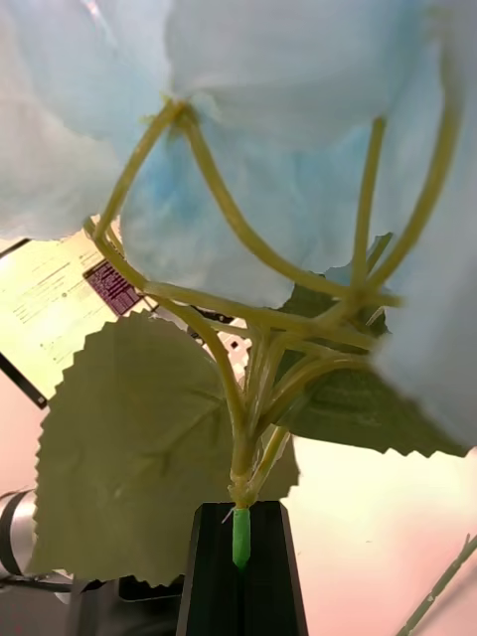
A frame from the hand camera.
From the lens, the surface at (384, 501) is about 0.402 m away.
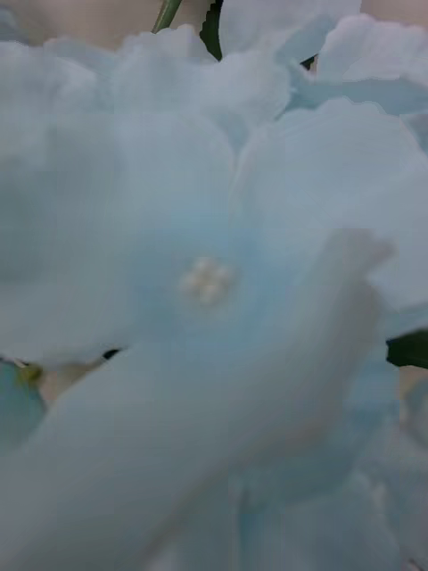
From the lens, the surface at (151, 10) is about 0.159 m away.
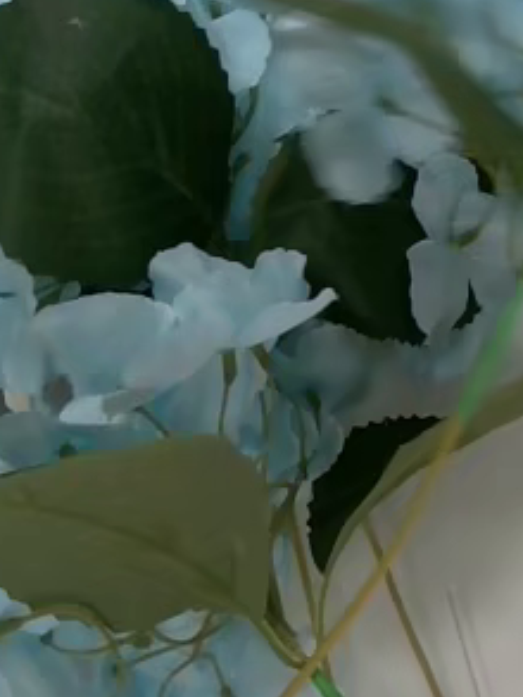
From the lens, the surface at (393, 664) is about 0.327 m away.
